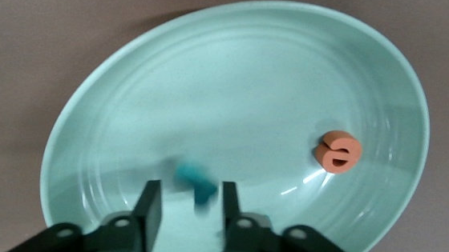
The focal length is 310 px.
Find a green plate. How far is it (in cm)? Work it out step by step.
Pixel: (236, 78)
Endpoints: (41, 164), (427, 114)
Size in the image = √((427 − 41)² + (164 − 114)²) = 389 px
Actual size ≈ 18.3 cm
Distance = focal length × actual size / size in the image = 310 × 18.3 / 389 = 14.6 cm
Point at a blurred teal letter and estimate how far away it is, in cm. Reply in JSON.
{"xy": [198, 183], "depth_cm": 17.7}
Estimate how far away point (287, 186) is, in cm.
19.0
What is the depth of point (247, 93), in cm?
15.8
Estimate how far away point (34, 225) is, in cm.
18.1
